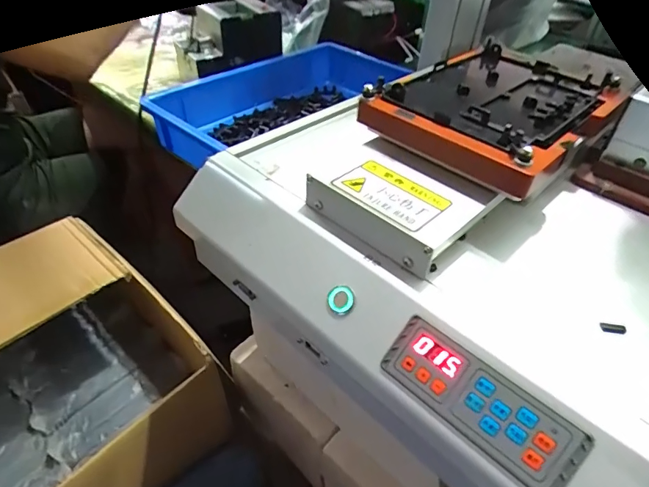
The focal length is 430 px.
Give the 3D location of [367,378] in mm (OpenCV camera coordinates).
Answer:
(30, 93, 295)

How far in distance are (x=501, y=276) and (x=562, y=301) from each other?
0.042 metres

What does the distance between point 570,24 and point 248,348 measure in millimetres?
1386

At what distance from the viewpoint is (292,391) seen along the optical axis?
0.614 m

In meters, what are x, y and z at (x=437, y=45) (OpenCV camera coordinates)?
(0.162, -0.284, 0.612)

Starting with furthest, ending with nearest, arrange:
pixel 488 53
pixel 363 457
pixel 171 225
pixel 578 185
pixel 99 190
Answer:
pixel 171 225 > pixel 99 190 > pixel 363 457 > pixel 488 53 > pixel 578 185

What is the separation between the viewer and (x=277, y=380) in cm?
63.1

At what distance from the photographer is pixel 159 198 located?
3.327 ft

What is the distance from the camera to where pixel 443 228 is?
0.968 feet

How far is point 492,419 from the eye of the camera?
24.8cm

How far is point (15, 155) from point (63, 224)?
0.341 metres

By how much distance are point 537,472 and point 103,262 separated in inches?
24.06

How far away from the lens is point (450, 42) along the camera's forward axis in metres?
0.619

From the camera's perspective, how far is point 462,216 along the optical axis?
0.306 metres

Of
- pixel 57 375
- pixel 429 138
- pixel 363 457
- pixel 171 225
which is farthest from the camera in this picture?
pixel 171 225

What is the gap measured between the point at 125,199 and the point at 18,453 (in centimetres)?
59.4

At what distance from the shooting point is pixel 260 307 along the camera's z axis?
40.9 cm

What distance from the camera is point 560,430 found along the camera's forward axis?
23.3 centimetres

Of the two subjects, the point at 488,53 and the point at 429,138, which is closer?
the point at 429,138

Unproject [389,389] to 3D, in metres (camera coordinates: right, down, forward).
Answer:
(0.043, 0.097, 0.282)

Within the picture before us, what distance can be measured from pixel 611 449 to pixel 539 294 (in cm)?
10.3

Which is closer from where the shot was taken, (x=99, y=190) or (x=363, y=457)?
(x=363, y=457)

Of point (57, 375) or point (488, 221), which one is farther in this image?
point (57, 375)
